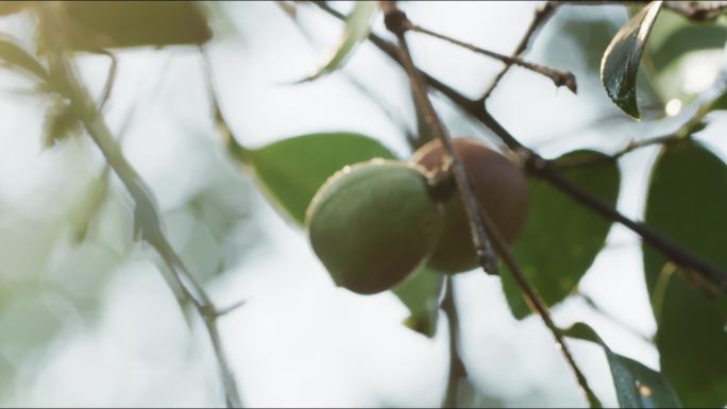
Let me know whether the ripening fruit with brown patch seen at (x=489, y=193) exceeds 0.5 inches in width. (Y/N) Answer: Y
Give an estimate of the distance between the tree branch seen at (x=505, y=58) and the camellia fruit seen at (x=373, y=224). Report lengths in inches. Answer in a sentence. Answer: distance from the tree branch seen at (x=505, y=58) to the camellia fruit seen at (x=373, y=224) is roughly 1.9 inches
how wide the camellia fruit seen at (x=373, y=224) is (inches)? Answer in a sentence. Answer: The estimated width of the camellia fruit seen at (x=373, y=224) is 1.2 inches.
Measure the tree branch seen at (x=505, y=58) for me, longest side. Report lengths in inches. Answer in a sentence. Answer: The estimated length of the tree branch seen at (x=505, y=58) is 1.5 inches.
